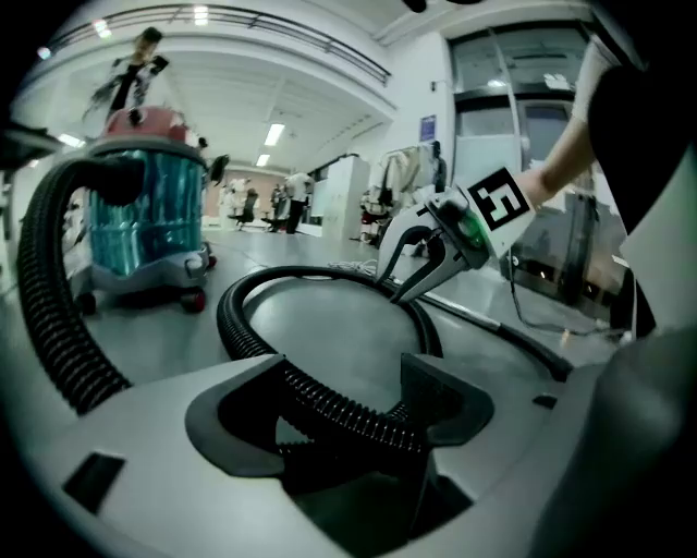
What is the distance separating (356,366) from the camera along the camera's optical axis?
225 mm

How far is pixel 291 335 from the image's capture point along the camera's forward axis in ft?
0.884

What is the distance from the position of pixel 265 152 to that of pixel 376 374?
5557 millimetres

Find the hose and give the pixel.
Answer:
[326,400]

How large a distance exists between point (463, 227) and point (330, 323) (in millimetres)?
275

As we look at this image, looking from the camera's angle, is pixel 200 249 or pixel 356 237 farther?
pixel 356 237

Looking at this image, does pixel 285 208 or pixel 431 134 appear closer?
pixel 431 134

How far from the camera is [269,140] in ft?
10.112

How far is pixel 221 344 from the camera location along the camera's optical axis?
0.206m

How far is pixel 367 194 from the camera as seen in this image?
2407 mm

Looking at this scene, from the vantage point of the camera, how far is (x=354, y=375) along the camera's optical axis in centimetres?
20.9

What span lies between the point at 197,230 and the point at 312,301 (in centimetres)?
34.2

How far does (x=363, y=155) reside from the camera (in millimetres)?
2932

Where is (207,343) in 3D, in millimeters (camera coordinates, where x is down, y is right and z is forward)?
(104, -213, 198)

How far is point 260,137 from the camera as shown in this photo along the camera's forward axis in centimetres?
301.4

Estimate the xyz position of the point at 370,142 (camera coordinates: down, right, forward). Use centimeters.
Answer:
(-264.0, 47.1, 271.9)

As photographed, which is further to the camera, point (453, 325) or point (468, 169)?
point (468, 169)

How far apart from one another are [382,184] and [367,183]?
2.499 feet
